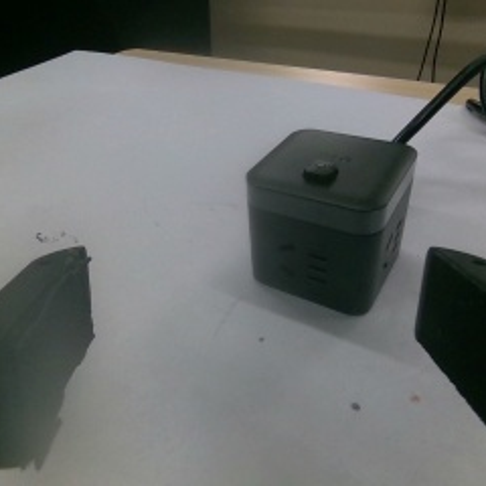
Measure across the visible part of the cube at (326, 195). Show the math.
Actual size ~ 7.8 cm
Edges: (308, 299), (338, 134)
Size in the image = sqrt((338 - 308)**2 + (299 - 134)**2) = 168 px
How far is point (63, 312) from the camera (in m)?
0.084
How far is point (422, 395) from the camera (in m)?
0.160
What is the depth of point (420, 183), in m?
0.271
